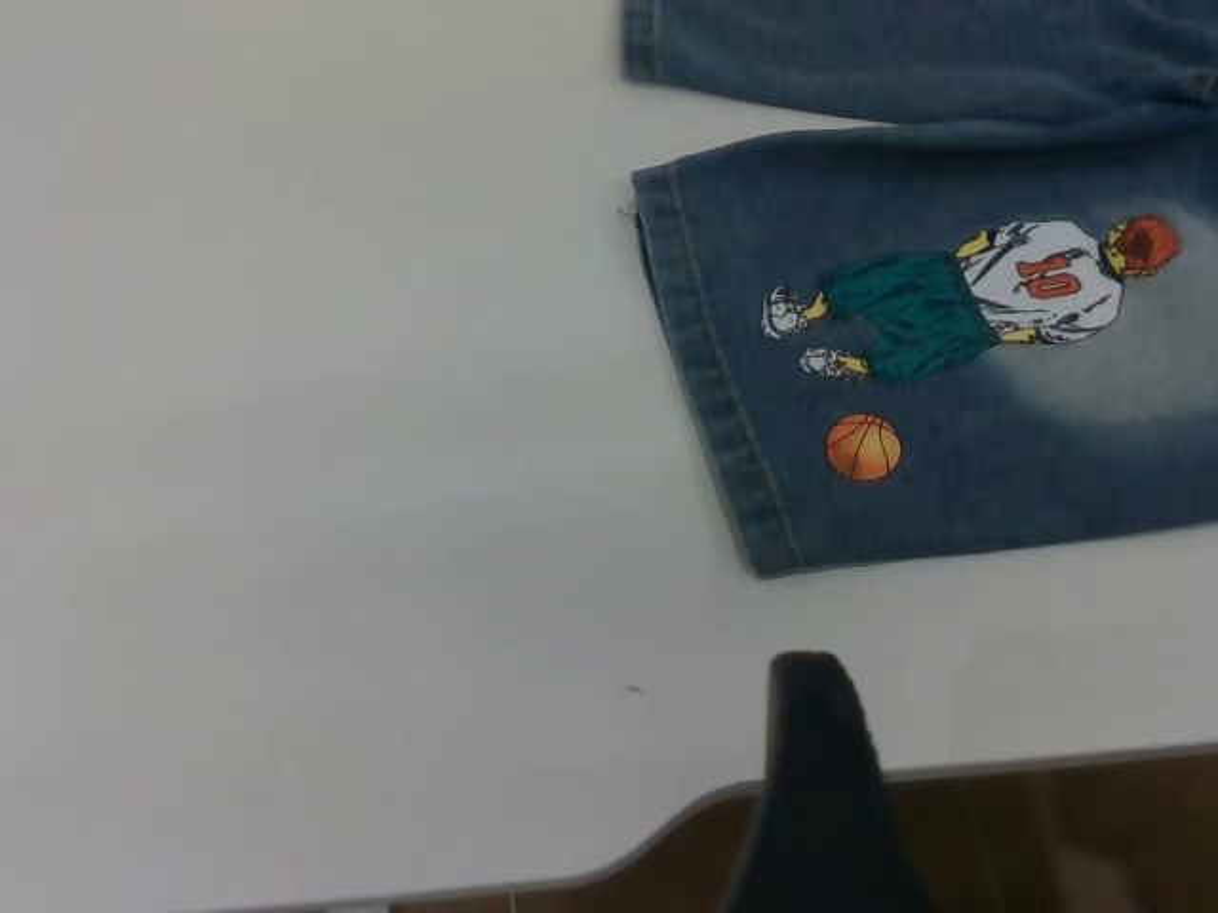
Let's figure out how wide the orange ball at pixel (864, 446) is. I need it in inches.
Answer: About 1.0 inches, judging by the image.
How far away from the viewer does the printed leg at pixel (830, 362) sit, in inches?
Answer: Somewhere near 16.2 inches.
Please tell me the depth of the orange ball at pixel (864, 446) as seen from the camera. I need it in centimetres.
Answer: I'd say 39.4 centimetres.
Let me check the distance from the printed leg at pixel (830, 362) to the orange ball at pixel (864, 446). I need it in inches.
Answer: Somewhere around 1.4 inches.
